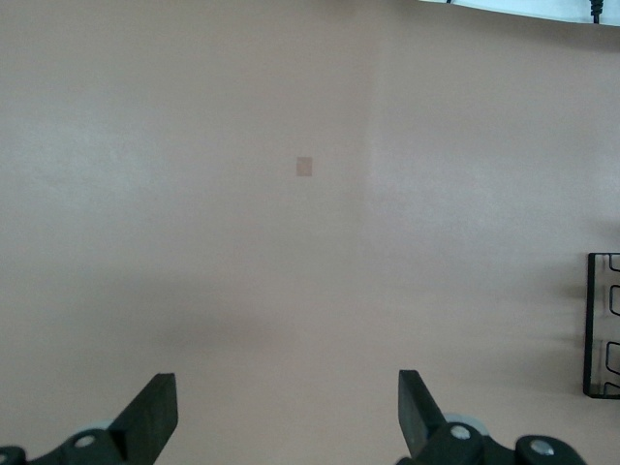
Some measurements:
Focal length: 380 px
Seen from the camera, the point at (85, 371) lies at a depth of 577 mm.
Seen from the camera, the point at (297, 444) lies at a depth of 581 mm.
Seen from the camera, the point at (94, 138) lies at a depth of 578 mm.
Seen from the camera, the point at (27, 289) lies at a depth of 577 mm.
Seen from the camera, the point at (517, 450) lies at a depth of 98 mm.
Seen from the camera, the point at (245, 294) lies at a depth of 582 mm.
